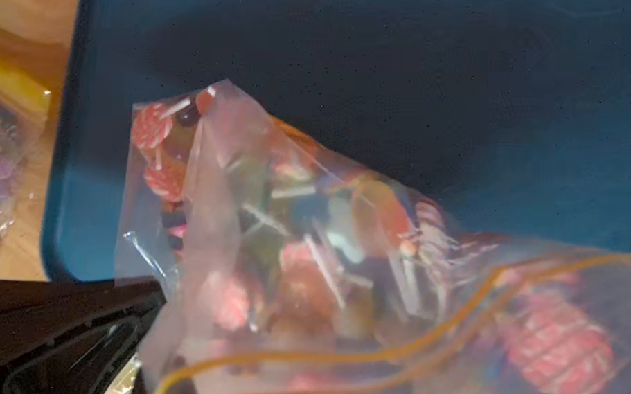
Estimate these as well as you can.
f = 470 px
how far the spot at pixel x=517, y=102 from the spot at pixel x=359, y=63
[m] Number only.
0.072

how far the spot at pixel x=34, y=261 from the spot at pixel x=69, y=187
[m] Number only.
0.063

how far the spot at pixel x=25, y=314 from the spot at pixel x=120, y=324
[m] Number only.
0.038

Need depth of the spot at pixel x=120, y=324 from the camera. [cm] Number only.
18.1

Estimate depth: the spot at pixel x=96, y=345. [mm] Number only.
177

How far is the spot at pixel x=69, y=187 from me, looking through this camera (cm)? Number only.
29.8

